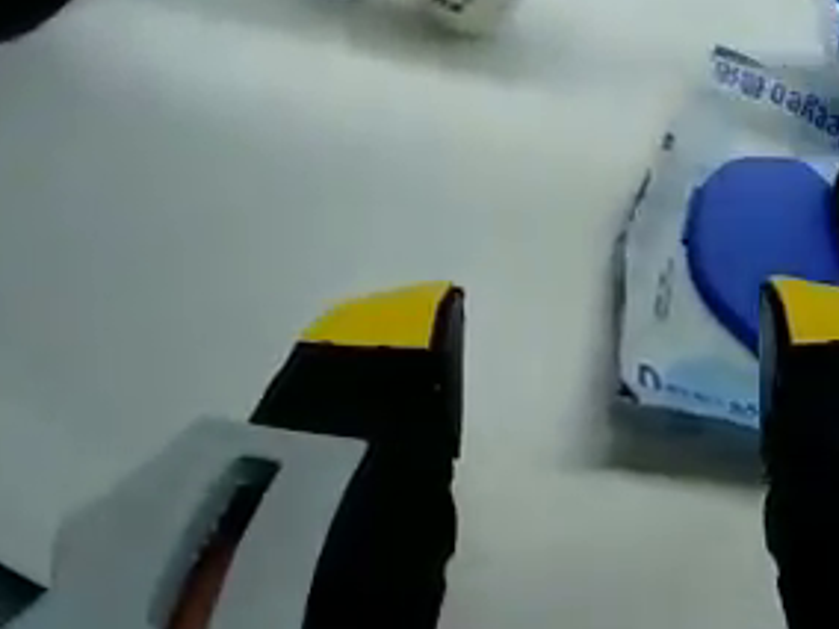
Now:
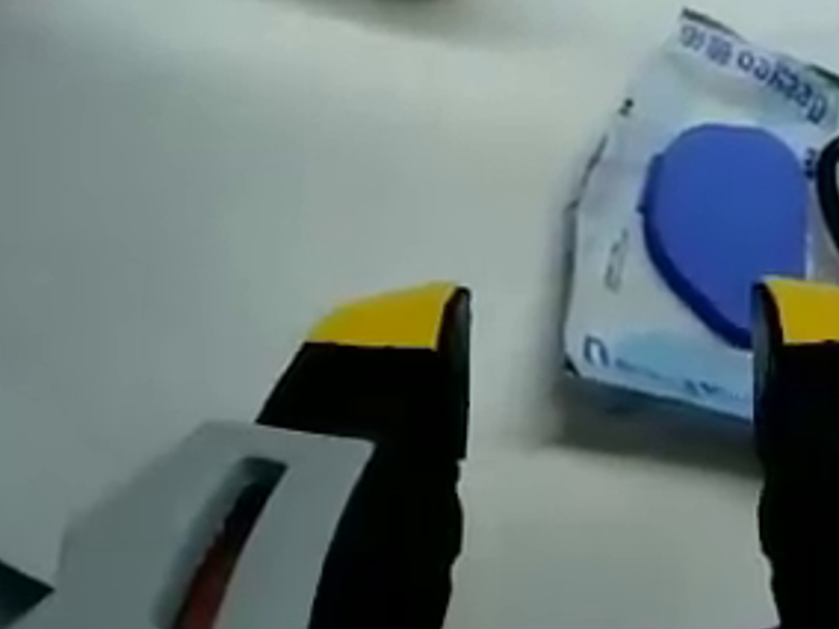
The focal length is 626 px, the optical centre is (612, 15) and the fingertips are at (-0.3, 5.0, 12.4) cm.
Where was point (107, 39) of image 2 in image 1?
[152, 79]
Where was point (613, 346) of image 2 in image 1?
[664, 372]
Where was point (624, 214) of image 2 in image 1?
[669, 245]
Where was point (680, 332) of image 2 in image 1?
[724, 355]
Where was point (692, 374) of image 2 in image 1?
[737, 396]
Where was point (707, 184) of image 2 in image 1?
[745, 214]
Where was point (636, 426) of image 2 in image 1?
[688, 449]
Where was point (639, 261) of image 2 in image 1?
[685, 290]
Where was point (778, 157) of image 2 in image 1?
[811, 186]
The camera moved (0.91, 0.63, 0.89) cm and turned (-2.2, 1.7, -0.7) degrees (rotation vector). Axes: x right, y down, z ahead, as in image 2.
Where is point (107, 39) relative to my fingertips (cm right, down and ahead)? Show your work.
Match in image 1: (152, 79)
Lens distortion: too large to triangulate
Depth by eye ~ 19.1 cm
Right of the camera ~ -20.3 cm
Down from the camera ~ 1.0 cm
Offset = (right, down, depth) - fingertips = (-20.3, 1.0, 19.1) - (-0.3, 5.0, 12.4) = (-20.0, -4.0, 6.7) cm
Between the fingers? no
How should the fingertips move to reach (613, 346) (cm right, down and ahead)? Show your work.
Match in image 1: (664, 372)
Lens distortion: too large to triangulate
Depth by eye ~ 17.2 cm
Right of the camera ~ 0.0 cm
Down from the camera ~ 10.1 cm
Offset = (right, down, depth) - fingertips = (0.0, 10.1, 17.2) - (-0.3, 5.0, 12.4) = (0.3, 5.1, 4.8) cm
Between the fingers? no
